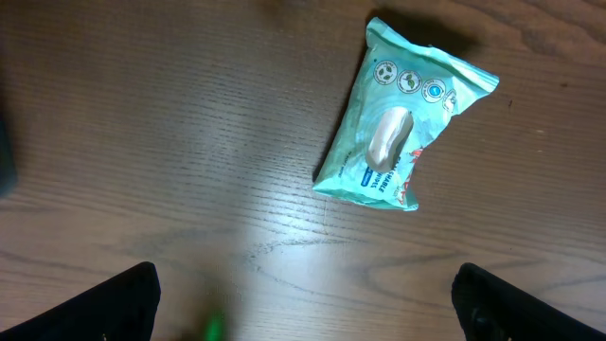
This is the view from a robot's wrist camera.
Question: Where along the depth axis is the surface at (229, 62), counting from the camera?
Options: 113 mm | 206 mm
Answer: 206 mm

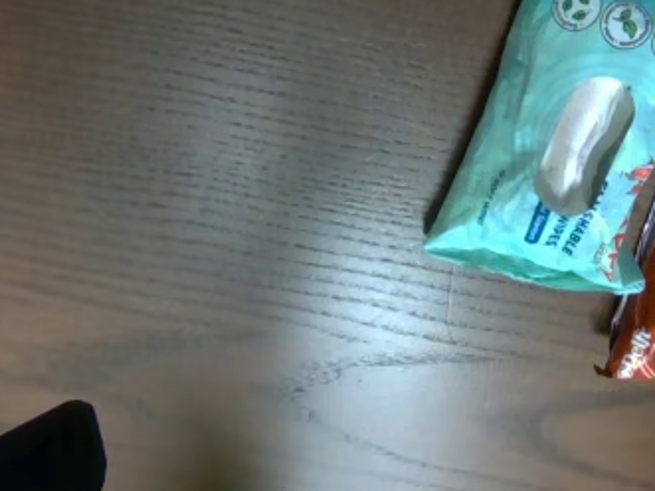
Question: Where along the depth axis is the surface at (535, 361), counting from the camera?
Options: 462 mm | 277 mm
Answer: 277 mm

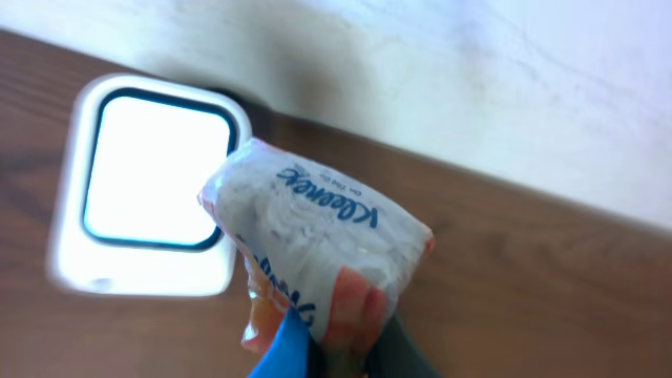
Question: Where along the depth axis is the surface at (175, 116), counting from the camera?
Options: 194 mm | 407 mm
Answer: 194 mm

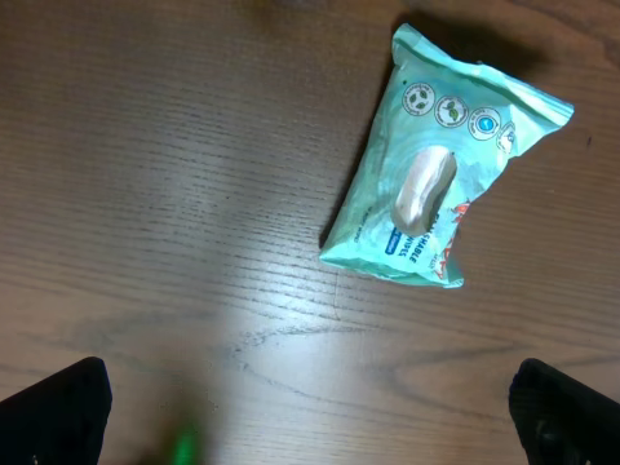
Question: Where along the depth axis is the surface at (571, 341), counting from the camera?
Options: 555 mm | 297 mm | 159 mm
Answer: 297 mm

